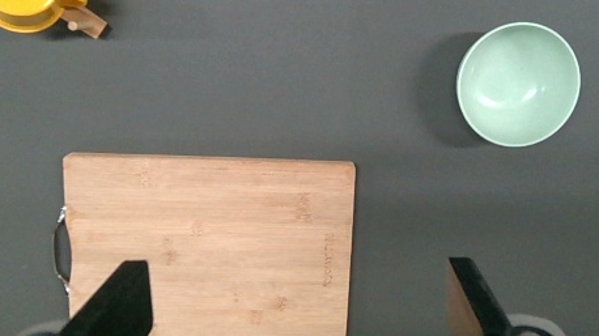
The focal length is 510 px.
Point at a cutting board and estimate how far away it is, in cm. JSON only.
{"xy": [242, 238], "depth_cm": 59.4}
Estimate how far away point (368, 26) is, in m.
0.575
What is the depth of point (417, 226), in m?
0.614
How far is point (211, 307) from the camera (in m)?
0.608
